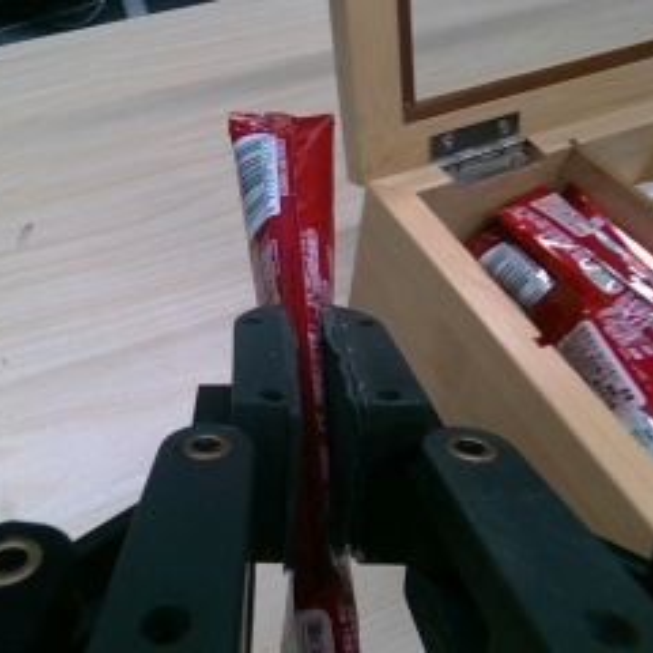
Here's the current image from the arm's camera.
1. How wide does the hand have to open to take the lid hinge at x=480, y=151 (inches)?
Around 0.7 in
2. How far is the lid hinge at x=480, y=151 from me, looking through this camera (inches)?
Around 8.4 in
